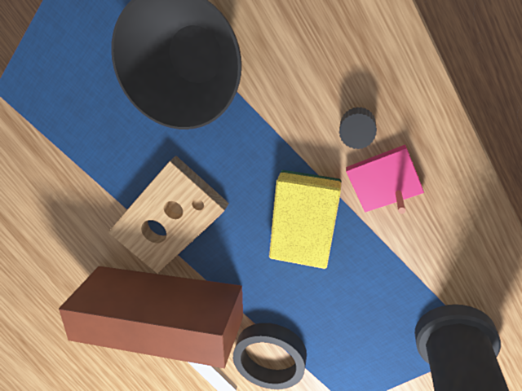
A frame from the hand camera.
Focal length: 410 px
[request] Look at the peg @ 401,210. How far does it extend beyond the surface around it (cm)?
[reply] Approx. 3.7 cm.
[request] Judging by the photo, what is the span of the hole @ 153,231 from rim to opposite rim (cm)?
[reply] Approx. 3.3 cm.
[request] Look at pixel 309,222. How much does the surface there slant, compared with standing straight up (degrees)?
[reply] Approx. 90 degrees.
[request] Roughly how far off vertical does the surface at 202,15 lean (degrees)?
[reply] Approx. 39 degrees.
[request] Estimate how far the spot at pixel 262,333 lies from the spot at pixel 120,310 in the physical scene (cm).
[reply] Approx. 17.8 cm.
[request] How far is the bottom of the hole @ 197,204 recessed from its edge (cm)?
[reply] Approx. 0.6 cm.
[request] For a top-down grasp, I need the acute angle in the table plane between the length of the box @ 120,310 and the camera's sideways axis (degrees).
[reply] Approx. 0 degrees.
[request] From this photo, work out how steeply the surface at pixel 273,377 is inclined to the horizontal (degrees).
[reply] Approx. 90 degrees.
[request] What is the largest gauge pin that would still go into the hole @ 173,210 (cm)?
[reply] Approx. 2.4 cm.
